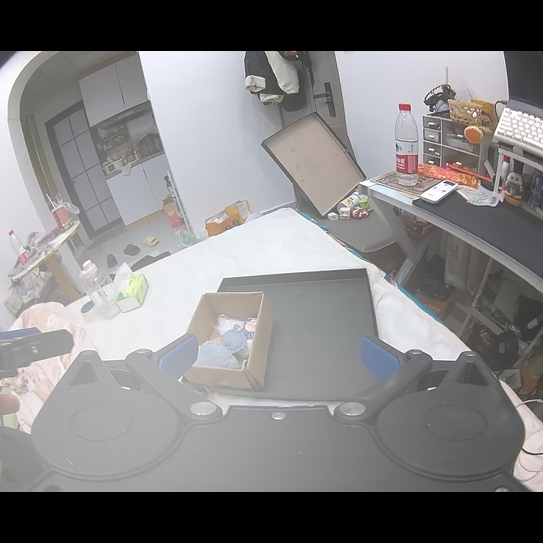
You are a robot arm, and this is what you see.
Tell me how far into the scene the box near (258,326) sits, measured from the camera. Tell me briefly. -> Maybe 19.3 inches.
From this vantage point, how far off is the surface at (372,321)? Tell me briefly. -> 21.5 inches.
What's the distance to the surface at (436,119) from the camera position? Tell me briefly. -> It's 22.0 inches away.
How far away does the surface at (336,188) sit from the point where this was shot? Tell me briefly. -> The depth is 41.9 inches.
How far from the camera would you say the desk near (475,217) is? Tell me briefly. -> 16.1 inches, roughly.
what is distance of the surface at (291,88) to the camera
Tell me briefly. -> Somewhere near 46.4 inches.
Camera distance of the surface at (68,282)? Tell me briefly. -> Somewhere near 44.9 inches.
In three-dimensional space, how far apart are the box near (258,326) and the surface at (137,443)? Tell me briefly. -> I'd say 18.0 inches.
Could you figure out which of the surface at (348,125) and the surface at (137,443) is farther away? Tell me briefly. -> The surface at (348,125), by depth.
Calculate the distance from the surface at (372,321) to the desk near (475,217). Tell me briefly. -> 13.3 inches
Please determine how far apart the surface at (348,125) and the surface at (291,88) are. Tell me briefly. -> ~16.5 inches
